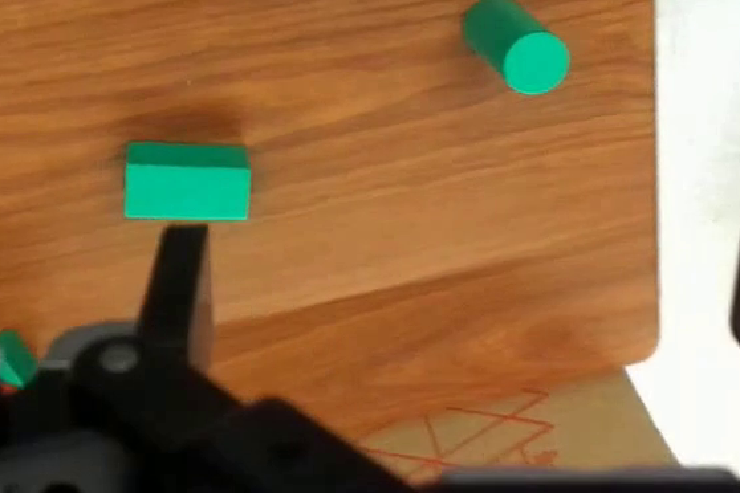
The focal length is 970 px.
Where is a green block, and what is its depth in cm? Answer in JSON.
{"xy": [187, 180], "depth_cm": 46.8}
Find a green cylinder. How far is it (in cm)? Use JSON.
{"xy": [511, 41], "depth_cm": 43.7}
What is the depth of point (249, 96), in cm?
48.1
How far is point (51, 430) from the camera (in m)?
0.111
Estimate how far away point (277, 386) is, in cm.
56.3
